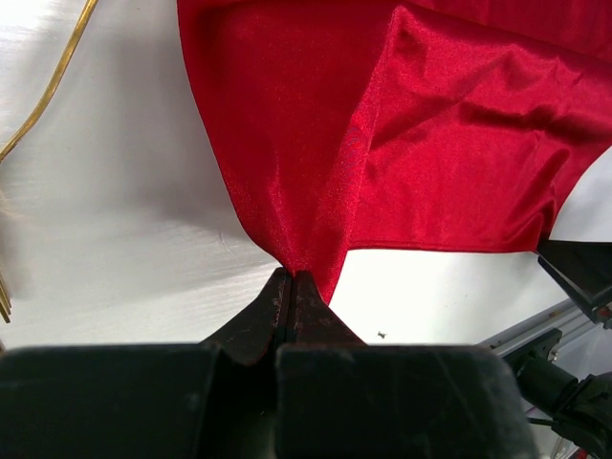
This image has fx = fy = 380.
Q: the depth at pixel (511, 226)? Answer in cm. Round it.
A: 37 cm
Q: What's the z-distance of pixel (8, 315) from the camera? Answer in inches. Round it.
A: 6 in
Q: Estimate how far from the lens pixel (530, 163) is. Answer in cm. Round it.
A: 34 cm
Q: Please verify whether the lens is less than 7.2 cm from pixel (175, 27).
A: no
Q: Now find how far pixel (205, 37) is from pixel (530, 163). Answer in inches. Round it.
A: 12 in
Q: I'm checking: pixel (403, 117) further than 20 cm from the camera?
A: yes
